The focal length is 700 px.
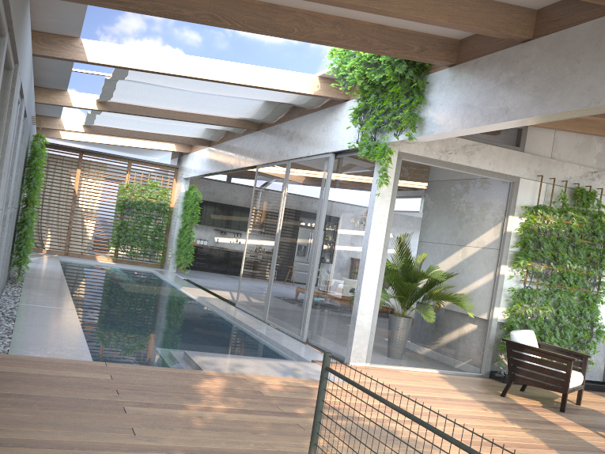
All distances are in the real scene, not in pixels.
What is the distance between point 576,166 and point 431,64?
3027 mm

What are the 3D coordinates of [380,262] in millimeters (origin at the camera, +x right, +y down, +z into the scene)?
(942, 439, 8546)

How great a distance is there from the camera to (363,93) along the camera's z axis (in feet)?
28.8

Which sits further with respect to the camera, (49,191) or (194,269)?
(194,269)

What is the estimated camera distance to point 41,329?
301 inches

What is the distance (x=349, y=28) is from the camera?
22.5 feet

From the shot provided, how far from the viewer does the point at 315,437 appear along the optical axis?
3024 mm

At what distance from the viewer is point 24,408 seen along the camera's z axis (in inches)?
180

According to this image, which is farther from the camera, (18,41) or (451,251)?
(451,251)

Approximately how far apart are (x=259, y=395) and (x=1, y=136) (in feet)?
9.98

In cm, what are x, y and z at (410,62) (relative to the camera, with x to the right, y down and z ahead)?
(119, -181, 785)

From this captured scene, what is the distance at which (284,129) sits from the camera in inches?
480

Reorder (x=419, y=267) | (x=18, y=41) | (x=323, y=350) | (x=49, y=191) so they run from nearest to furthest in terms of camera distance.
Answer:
(x=18, y=41)
(x=419, y=267)
(x=323, y=350)
(x=49, y=191)

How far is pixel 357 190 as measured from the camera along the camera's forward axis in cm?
923

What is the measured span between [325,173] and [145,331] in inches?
133

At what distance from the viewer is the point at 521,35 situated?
614cm

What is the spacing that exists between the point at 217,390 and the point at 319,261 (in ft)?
14.0

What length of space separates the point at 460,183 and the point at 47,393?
5796 millimetres

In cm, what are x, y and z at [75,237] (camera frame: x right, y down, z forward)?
(-659, 31, 2020)

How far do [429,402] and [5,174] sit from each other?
4.56 metres

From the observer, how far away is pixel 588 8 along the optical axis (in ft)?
18.3

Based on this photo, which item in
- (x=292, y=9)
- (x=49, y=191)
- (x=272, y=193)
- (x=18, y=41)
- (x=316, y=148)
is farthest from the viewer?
(x=49, y=191)

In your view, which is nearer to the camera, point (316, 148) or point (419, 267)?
point (419, 267)
